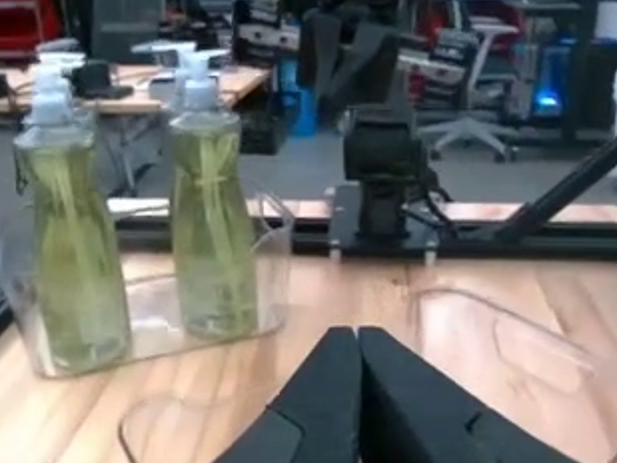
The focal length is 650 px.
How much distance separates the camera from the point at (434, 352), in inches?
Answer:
~22.3 in
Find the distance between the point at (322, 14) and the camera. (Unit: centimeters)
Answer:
~46.2 cm
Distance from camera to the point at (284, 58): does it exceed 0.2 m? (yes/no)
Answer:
yes
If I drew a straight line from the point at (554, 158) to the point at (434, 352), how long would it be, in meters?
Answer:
~3.580 m
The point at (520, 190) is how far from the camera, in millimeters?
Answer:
~3336 mm
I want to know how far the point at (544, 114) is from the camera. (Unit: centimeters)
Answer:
~390.9 cm
